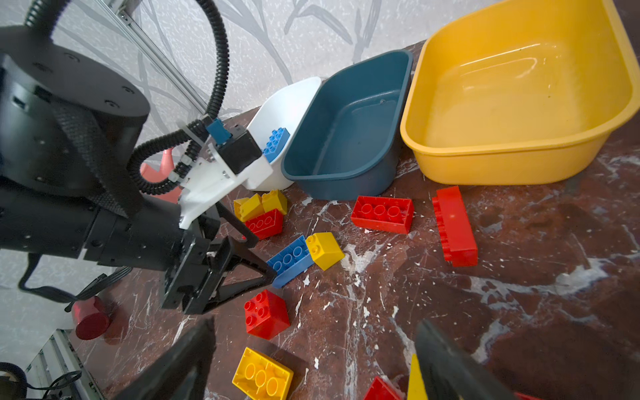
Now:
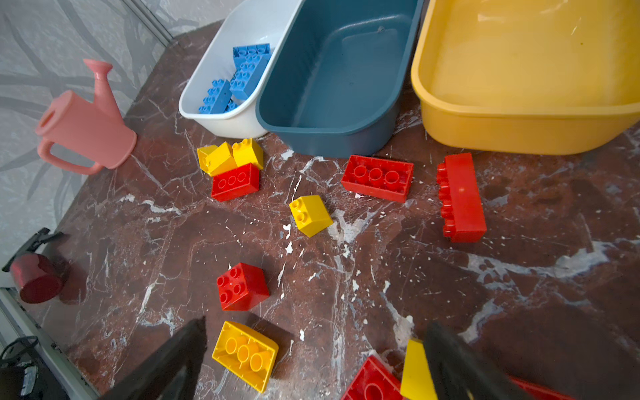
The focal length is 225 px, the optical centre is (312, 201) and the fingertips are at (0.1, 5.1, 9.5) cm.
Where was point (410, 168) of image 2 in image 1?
[408, 203]
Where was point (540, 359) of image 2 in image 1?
[554, 379]
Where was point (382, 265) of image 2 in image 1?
[390, 291]
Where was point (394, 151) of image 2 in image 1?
[397, 192]
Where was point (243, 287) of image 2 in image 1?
[266, 311]
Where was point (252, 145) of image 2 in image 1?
[277, 195]
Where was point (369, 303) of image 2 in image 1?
[380, 329]
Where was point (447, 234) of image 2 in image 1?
[447, 259]
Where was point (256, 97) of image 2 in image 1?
[282, 155]
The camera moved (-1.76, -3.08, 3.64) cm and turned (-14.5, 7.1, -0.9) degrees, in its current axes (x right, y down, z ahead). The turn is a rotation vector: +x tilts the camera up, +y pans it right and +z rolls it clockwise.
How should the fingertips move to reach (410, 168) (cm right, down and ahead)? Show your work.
Match in image 1: (408, 203)
Lens distortion: small
Corrected for the turn = (408, 203) rotated by (14.5, -7.1, 0.9) degrees = (379, 147)
Shift in x = 379 - 410 = -31 px
Pixels from centre = 379 - 312 = 67 px
Depth = (focal length * move right - pixels from centre * move ahead) / shift = (225 * (-1.76) - 67 * 3.64) / (-31) = (-396 - 243.88) / (-31) = -639.88 / (-31) = 20.6 cm
Right of the camera: about 9.0 cm
Down from the camera: about -2.8 cm
From the fingertips = (right, down, depth) - fingertips = (9.0, -2.8, 20.6) - (0.1, 5.1, 9.5) = (8.9, -7.9, 11.1) cm
Between the fingers? no
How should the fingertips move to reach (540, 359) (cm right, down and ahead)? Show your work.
Match in image 1: (554, 379)
Lens distortion: small
Corrected for the turn = (554, 379) rotated by (14.5, -7.1, 0.9) degrees = (473, 291)
Shift in y = 291 - 359 = -68 px
Pixels from centre = 291 - 201 = 90 px
Depth = (focal length * move down - pixels from centre * move ahead) / shift = (225 * (-3.08) - 90 * 3.64) / (-68) = (-693 - 327.6) / (-68) = -1020.6 / (-68) = 15.0 cm
Right of the camera: about 15.3 cm
Down from the camera: about 9.9 cm
From the fingertips = (right, down, depth) - fingertips = (15.3, 9.9, 15.0) - (0.1, 5.1, 9.5) = (15.2, 4.8, 5.5) cm
Between the fingers? no
